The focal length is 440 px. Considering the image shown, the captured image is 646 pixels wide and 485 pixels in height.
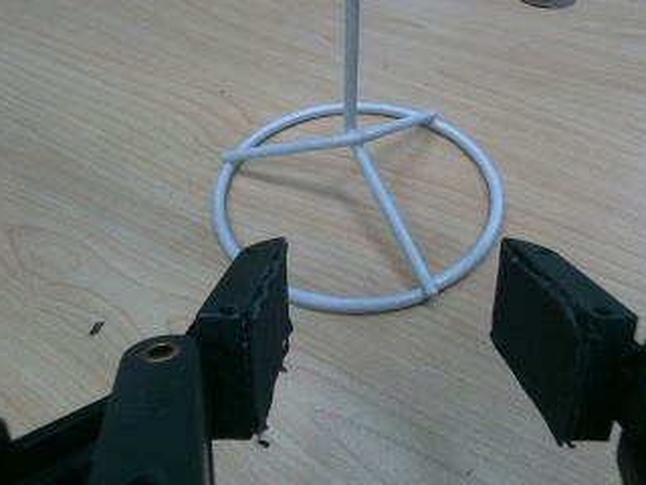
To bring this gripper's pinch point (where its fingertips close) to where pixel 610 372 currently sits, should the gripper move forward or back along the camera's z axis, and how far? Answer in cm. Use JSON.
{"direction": "back", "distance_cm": 4.4}

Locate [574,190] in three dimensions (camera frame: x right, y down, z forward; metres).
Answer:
(0.123, -0.025, 0.205)

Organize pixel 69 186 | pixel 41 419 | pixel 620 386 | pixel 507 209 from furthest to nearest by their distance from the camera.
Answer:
1. pixel 69 186
2. pixel 507 209
3. pixel 41 419
4. pixel 620 386

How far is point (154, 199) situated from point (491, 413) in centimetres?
17.5

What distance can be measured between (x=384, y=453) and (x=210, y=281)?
0.312 feet

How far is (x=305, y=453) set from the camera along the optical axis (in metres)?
0.14

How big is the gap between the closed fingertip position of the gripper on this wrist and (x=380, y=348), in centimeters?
5.9

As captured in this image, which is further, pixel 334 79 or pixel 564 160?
pixel 334 79

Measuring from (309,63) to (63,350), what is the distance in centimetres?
22.0

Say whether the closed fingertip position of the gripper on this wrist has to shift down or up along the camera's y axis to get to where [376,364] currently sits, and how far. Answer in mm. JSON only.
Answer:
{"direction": "down", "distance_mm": 37}

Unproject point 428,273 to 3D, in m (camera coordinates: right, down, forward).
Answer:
(0.042, 0.012, 0.171)

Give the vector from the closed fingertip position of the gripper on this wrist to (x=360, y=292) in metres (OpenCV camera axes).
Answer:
(-0.002, 0.013, 0.065)

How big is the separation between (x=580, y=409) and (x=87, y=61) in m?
0.35

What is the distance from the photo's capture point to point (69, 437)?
65 mm

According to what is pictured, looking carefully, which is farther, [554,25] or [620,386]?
[554,25]

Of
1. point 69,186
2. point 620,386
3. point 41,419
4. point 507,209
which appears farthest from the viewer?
point 69,186

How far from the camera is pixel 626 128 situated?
233 mm

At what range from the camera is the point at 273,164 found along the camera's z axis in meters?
0.23

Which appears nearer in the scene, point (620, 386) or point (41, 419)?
point (620, 386)

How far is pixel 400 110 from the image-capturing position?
0.807 ft

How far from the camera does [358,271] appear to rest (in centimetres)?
18.2

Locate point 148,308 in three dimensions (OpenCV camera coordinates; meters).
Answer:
(-0.068, 0.026, 0.178)

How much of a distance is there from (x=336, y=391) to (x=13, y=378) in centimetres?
11.5

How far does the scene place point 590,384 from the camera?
0.07m

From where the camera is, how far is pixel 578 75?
0.881 ft

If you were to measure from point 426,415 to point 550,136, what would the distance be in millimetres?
171

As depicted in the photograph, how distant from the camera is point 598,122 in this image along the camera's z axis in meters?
0.24
